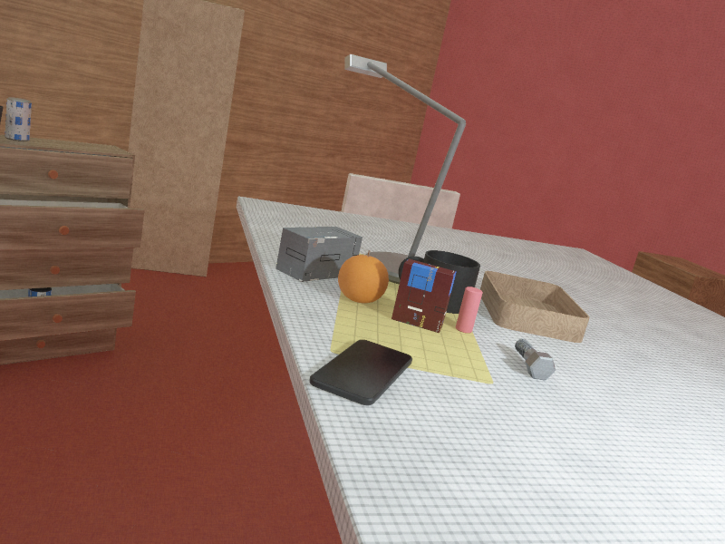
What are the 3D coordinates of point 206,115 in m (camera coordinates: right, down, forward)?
(-0.751, -0.751, 3.044)

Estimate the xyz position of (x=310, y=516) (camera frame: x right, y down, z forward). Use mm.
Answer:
(-135, 631, 1636)

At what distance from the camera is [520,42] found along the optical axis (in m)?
3.79

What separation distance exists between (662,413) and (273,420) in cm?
146.5

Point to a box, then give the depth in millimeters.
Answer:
[315,251], 1001 millimeters

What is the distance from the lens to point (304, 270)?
99.7 cm

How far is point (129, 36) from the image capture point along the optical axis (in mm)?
2836

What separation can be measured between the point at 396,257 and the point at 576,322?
36.6 centimetres

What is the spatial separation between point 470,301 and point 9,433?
1421mm

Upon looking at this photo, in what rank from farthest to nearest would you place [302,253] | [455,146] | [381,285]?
[455,146] → [302,253] → [381,285]

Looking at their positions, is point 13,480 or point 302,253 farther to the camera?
point 13,480

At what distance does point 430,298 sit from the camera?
893 mm

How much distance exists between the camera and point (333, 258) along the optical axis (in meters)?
1.04

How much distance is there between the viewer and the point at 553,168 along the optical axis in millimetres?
3678

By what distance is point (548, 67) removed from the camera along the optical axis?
12.041ft

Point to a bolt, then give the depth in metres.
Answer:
(536, 361), 0.801 metres

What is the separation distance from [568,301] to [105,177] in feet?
5.17

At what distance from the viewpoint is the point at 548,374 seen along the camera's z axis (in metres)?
0.81

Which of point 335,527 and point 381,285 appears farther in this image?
point 335,527
